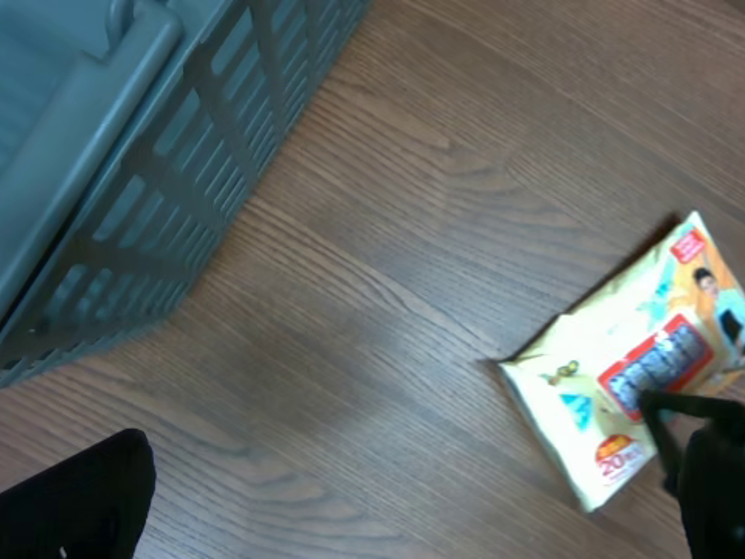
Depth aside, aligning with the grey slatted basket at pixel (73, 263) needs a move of 10.6 cm left and 0.7 cm up.
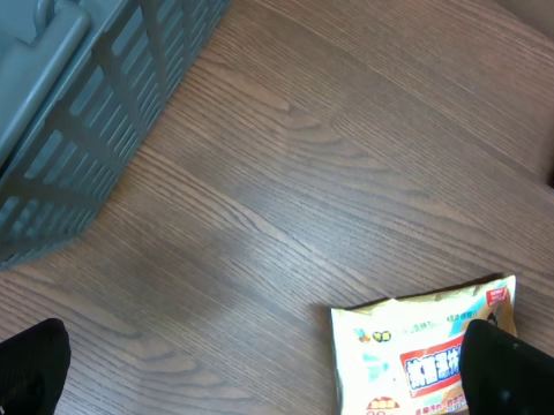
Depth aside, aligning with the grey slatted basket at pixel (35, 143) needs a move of 9.2 cm left and 2.8 cm up.
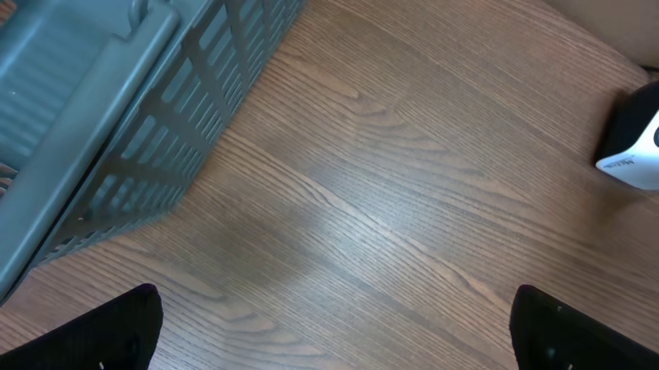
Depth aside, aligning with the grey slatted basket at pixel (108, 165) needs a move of 10.3 cm left and 1.2 cm up.
